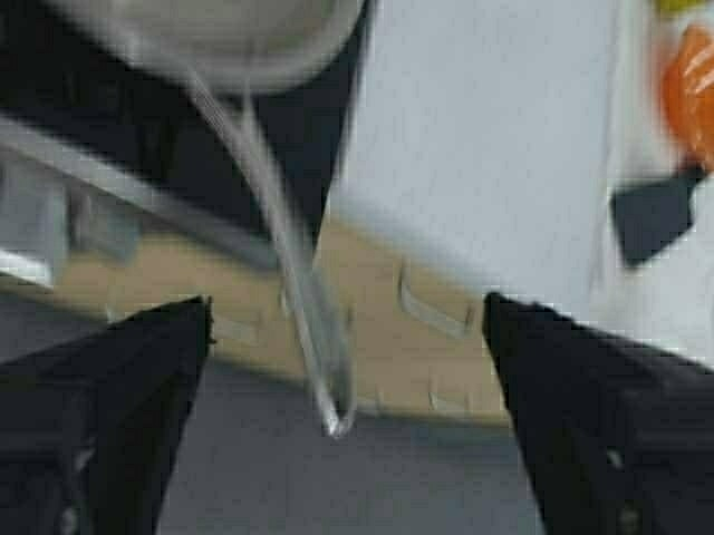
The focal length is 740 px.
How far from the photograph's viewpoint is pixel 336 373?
31.3 centimetres

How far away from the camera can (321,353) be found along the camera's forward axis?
31.1cm

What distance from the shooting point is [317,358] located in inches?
12.29

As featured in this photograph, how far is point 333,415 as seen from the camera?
30.8cm

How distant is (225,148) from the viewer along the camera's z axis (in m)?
0.370
